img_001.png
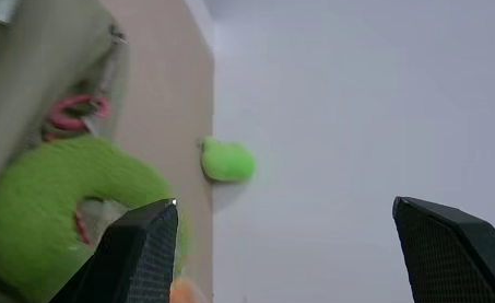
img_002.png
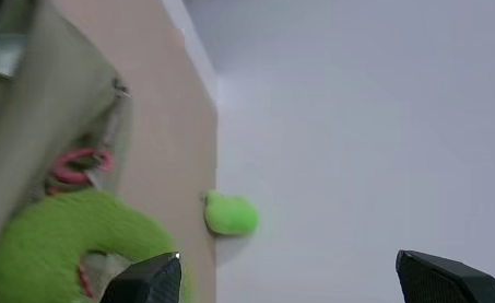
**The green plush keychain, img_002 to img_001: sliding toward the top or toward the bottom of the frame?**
toward the top

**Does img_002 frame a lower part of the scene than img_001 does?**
no

